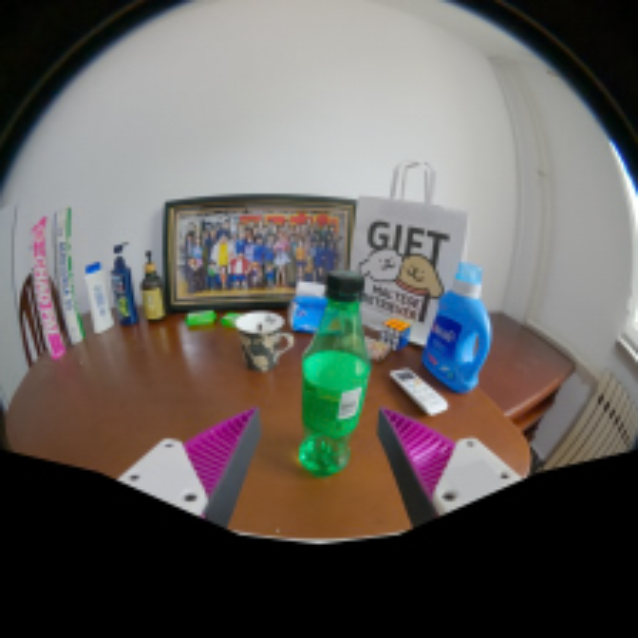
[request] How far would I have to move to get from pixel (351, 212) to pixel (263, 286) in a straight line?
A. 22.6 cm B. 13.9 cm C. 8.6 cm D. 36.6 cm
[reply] D
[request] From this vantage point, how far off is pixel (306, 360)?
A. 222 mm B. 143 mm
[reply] A
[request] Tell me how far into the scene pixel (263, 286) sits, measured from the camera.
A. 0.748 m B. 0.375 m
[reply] A
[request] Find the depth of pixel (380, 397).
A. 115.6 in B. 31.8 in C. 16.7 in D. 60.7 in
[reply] C
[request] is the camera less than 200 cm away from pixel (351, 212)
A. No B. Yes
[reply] B
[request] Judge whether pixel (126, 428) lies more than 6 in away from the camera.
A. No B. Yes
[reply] B
